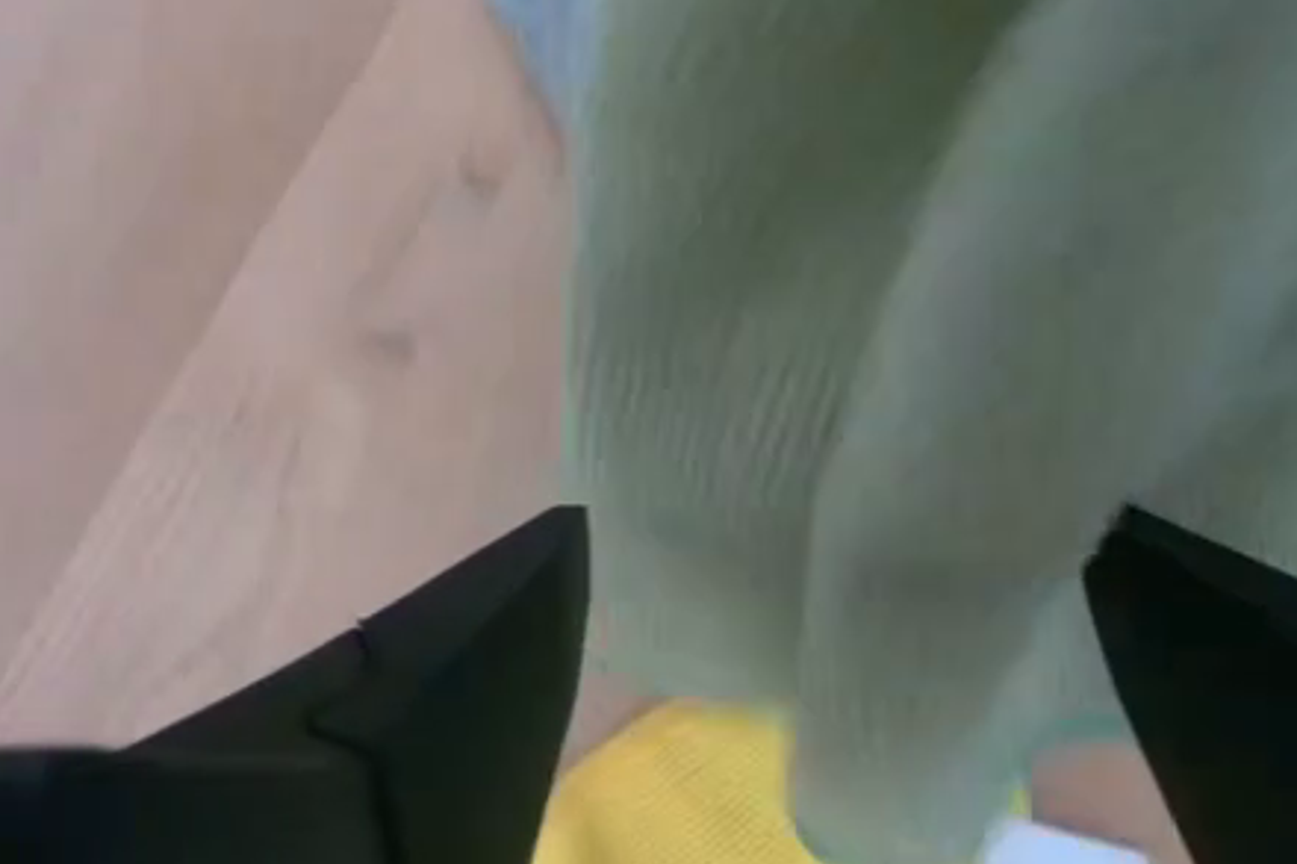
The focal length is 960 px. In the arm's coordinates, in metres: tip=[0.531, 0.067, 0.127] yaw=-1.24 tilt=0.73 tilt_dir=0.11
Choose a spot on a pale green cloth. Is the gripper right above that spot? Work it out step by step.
Pale green cloth: pixel (988, 290)
Spot straight below the gripper: (844, 553)
Offset right in the image ≈ 0.006 m
Offset up in the image ≈ 0.018 m
Image right, in the arm's axes = (cos(yaw), sin(yaw)) = (cos(-1.24), sin(-1.24)) = (0.325, -0.946)
Image up, in the arm's axes = (-sin(yaw), cos(yaw)) = (0.946, 0.325)
Move = offset right × image right + offset up × image up = 0.006 × (0.325, -0.946) + 0.018 × (0.946, 0.325) = (0.019, 0.000) m
Goal = tip + move = (0.531, 0.067) + (0.019, 0.000) = (0.550, 0.067) m
Length of the move = √(0.019² + 0.000²) = 0.019 m
Lined up (within 0.02 m)? 0.019 < 0.02, so yes
